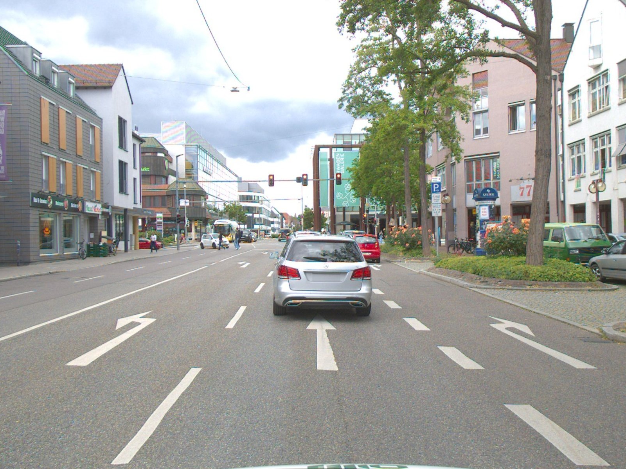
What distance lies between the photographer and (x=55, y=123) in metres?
35.0

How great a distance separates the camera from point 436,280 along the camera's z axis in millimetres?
20964

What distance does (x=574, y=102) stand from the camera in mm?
41210

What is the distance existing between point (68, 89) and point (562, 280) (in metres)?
32.5

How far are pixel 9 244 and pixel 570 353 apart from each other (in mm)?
29602

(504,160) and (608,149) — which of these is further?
(504,160)

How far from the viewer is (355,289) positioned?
10875 millimetres

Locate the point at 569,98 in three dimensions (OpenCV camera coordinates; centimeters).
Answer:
(1697, -859, 4145)

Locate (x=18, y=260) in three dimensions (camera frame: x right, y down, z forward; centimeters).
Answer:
(-1455, 122, 3153)

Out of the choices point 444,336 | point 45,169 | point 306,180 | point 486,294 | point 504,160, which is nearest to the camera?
point 444,336

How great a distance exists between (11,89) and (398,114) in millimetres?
19687

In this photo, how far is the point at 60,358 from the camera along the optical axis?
759cm

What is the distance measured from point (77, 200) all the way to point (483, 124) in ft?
114

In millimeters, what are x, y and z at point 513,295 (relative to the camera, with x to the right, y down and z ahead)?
(5046, 1461, 15812)

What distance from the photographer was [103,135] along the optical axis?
45.8 meters

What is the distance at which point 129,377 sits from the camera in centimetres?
674

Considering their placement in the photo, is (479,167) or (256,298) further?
(479,167)

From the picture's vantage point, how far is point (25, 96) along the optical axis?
104 ft

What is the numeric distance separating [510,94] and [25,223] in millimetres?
35702

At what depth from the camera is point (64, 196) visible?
36364 mm

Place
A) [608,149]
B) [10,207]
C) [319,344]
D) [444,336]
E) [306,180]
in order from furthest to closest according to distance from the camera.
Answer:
[306,180] → [608,149] → [10,207] → [444,336] → [319,344]

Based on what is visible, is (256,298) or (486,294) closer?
(256,298)

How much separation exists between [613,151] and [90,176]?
104 feet
